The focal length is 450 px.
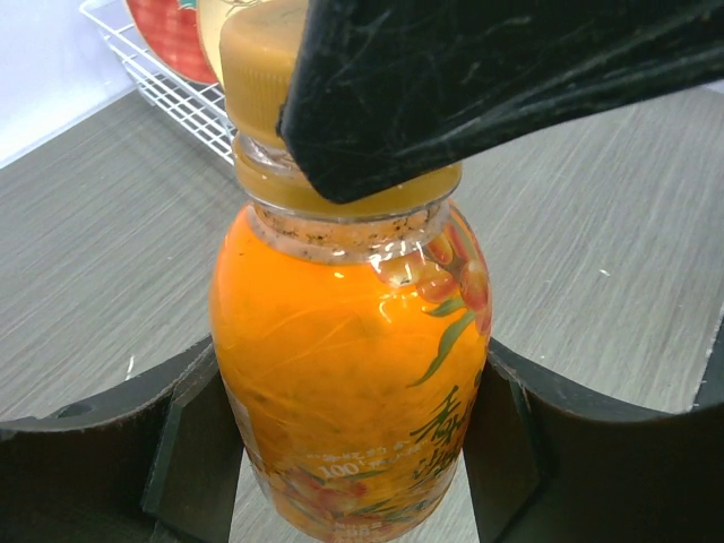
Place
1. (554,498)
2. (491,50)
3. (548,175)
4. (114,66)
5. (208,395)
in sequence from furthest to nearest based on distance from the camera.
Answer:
1. (114,66)
2. (548,175)
3. (208,395)
4. (554,498)
5. (491,50)

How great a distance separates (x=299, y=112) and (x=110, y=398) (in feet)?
0.215

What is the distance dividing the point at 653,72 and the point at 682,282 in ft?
1.429

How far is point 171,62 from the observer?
0.499 meters

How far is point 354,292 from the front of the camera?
0.074m

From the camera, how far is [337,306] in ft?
0.243

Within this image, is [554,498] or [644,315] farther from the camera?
[644,315]

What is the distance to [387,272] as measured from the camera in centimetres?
7.6

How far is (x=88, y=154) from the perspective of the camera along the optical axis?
511mm

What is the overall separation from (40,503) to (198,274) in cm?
37.7

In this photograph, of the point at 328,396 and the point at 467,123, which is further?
the point at 328,396

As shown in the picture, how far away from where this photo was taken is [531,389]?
0.086 meters

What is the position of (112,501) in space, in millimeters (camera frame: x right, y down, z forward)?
(-36, 32, 62)

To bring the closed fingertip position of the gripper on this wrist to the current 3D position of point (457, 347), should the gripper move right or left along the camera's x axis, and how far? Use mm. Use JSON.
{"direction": "right", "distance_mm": 21}

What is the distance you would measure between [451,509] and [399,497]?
8.80 inches

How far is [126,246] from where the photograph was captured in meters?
0.432

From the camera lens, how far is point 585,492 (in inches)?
2.44

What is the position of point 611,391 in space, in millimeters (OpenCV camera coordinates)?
(191, 91, 338)

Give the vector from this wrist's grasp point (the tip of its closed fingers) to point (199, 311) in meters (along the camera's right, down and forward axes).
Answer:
(-0.140, 0.015, 0.239)

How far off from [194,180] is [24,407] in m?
0.261

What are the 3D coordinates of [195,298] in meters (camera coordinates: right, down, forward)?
(-0.150, 0.022, 0.396)

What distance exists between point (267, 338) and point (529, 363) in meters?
0.062

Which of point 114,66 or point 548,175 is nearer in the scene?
point 548,175

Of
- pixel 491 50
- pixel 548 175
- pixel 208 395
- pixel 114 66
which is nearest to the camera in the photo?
pixel 491 50

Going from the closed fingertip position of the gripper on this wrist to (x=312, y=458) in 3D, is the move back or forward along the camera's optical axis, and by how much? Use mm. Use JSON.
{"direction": "back", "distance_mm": 58}

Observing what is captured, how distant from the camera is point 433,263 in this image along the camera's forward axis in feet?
0.259

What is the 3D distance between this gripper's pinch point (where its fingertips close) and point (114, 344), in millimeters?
305
